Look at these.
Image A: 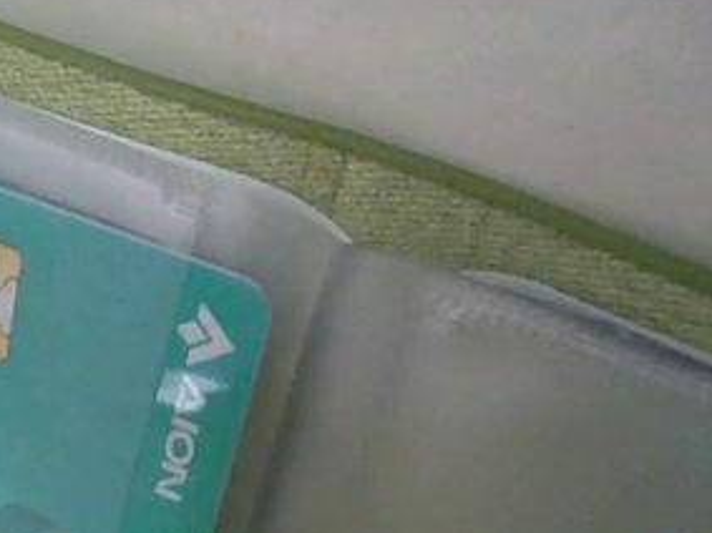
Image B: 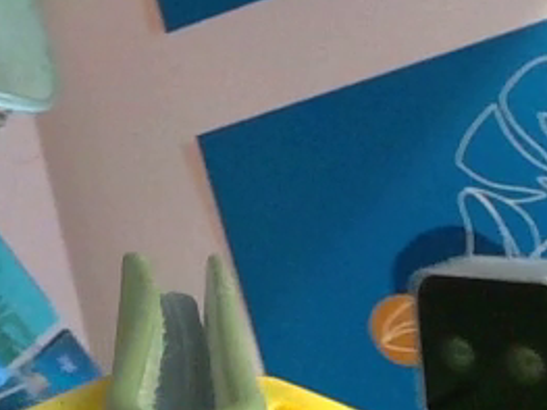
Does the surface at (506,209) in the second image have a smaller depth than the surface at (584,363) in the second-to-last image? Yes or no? no
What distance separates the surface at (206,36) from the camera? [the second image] approximately 811 mm
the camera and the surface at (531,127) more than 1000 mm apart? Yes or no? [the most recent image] no
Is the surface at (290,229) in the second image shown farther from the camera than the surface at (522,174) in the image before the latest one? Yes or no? yes
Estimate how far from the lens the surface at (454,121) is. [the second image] approximately 780 mm
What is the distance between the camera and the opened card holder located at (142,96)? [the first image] approximately 87 mm
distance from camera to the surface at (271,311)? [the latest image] approximately 780 mm
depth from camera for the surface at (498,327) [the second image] approximately 208 mm
